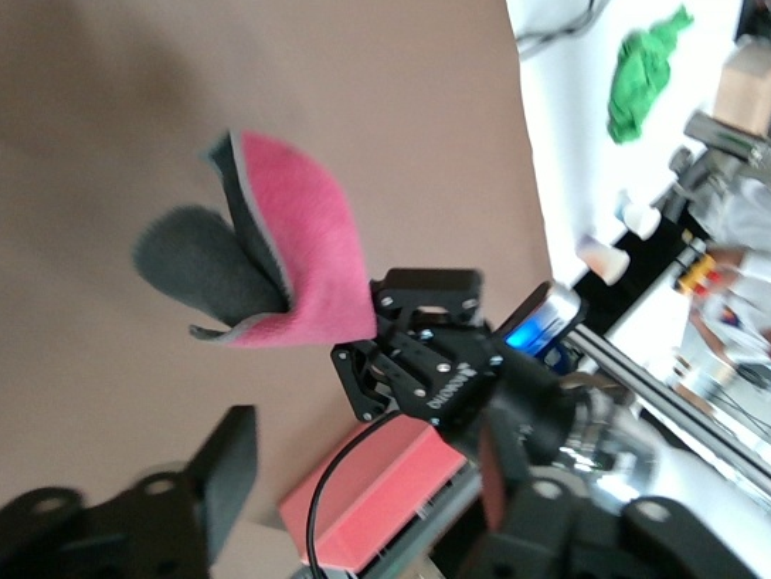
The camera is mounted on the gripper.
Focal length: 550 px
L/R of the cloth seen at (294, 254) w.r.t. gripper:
left
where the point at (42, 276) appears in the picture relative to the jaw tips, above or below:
above
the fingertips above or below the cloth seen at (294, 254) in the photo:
below
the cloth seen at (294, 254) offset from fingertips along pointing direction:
15 cm
